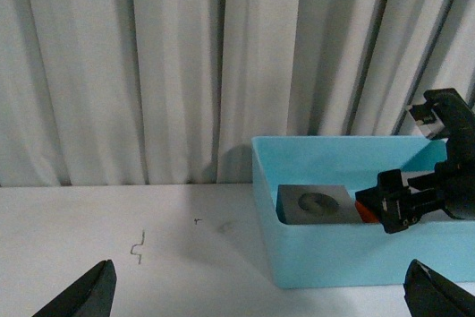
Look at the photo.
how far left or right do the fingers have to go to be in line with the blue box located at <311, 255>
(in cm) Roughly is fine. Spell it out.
nine centimetres to the right

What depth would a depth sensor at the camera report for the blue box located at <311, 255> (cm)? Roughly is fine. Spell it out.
thirty-nine centimetres

